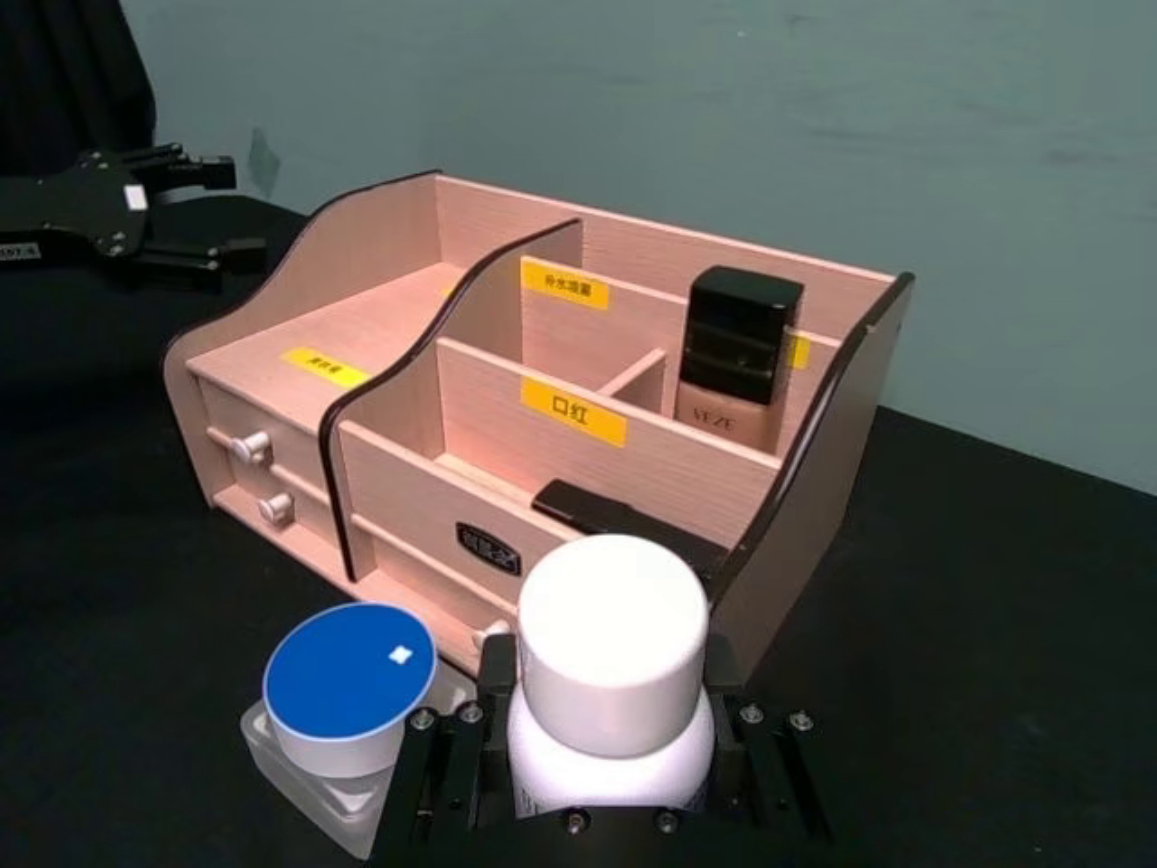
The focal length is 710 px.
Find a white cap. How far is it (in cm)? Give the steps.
Location: (611, 610)
Edge pixels: (613, 536), (613, 756)
Size in the image = 756 − 536 = 220 px
Physical size ≈ 3.9 cm
Distance from the camera = focal length × physical size ÷ size in the image = 710 × 3.9 ÷ 220 = 12.6 cm
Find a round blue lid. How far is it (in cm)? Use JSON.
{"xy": [351, 669], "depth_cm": 22.5}
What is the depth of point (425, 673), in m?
0.223
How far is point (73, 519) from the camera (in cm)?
36.3
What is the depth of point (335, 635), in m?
0.237
